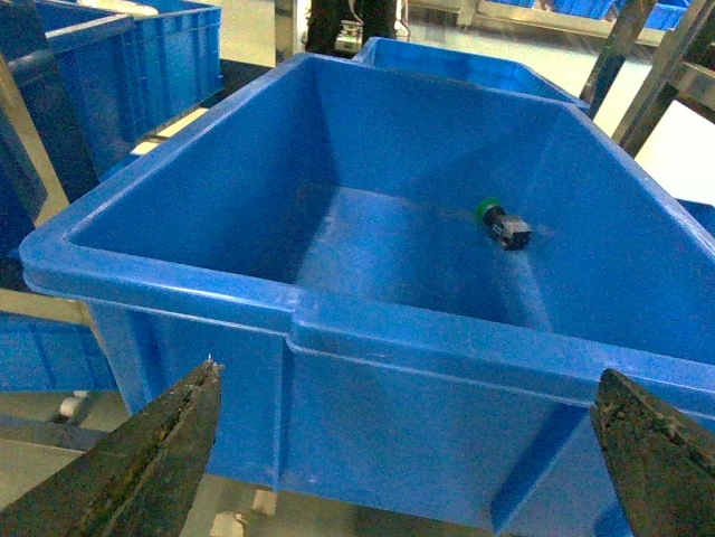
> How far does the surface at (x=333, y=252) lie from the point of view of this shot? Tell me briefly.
Roughly 51.7 centimetres from the viewpoint.
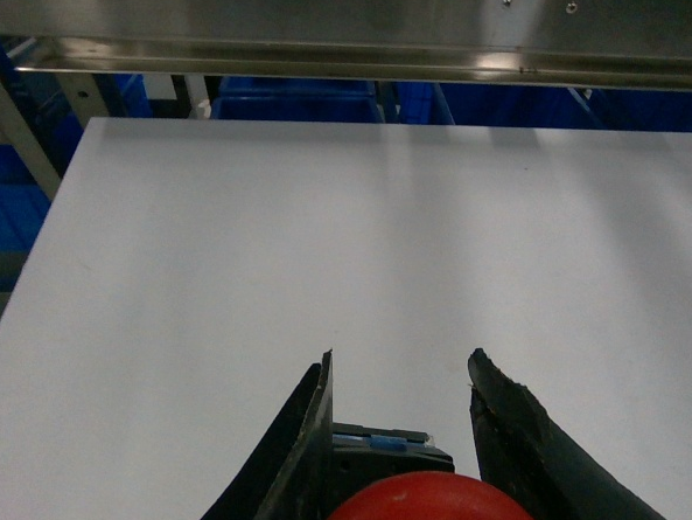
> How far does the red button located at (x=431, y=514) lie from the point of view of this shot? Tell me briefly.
Roughly 6.0 centimetres from the viewpoint.
